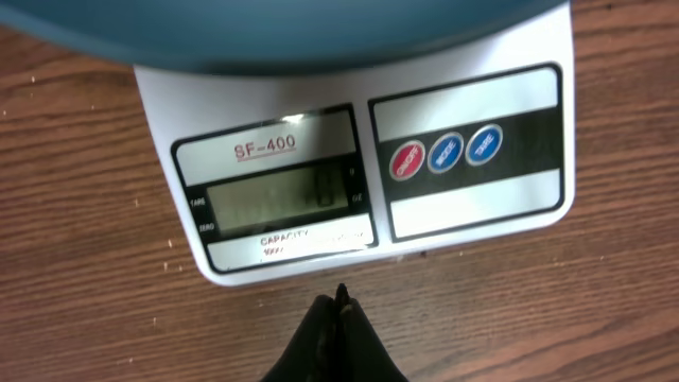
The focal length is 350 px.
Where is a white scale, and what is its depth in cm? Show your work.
Location: (364, 165)
Edges: (167, 179), (573, 119)
Size in pixels = sqrt((573 - 167)^2 + (179 - 119)^2) = 410 px
Physical size ≈ 15.0 cm
Depth = focal length * physical size / size in pixels = 350 * 15.0 / 410 = 12.8 cm
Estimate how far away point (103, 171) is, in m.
0.148
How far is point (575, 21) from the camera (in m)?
0.136
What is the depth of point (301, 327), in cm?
7.4
